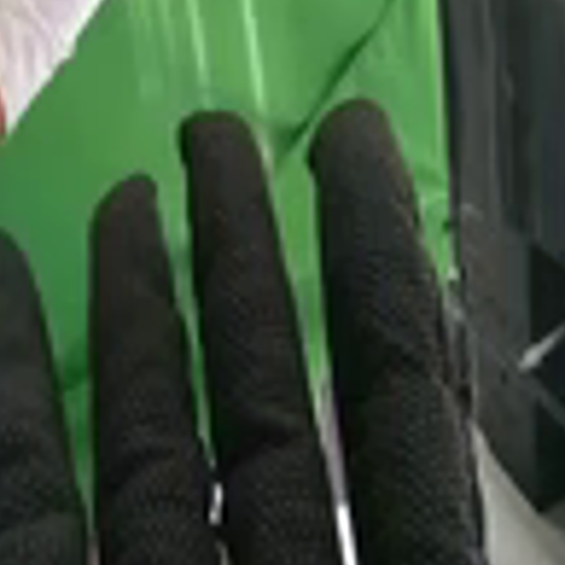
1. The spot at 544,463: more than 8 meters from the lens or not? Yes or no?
no
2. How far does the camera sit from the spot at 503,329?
roughly 3.0 meters
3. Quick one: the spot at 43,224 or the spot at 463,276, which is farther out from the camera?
the spot at 463,276
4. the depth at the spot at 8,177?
roughly 1.2 meters
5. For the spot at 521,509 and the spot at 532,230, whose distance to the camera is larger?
the spot at 521,509
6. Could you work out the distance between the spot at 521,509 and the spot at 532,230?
roughly 1.2 meters
